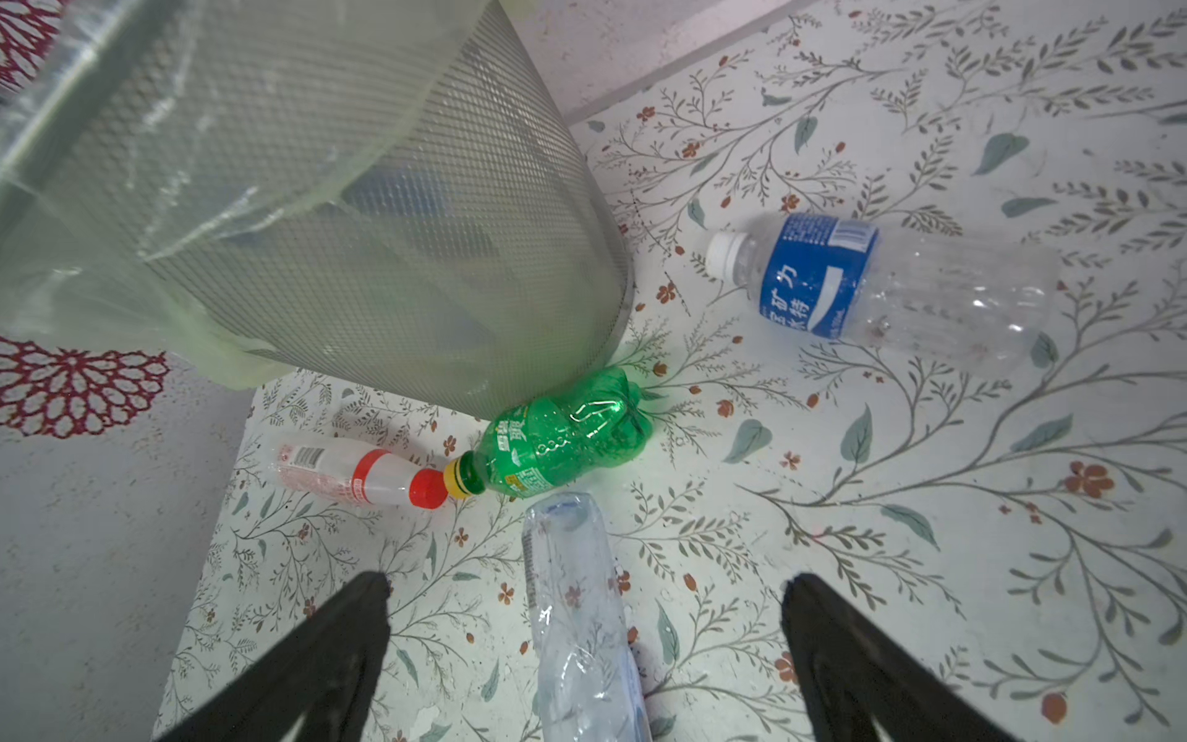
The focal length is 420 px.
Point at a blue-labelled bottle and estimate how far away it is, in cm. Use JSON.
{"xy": [946, 297], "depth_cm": 19.4}
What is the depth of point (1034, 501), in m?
0.201
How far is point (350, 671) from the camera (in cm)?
8.2
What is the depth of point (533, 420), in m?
0.282
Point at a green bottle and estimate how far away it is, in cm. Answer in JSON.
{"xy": [575, 431], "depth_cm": 27.5}
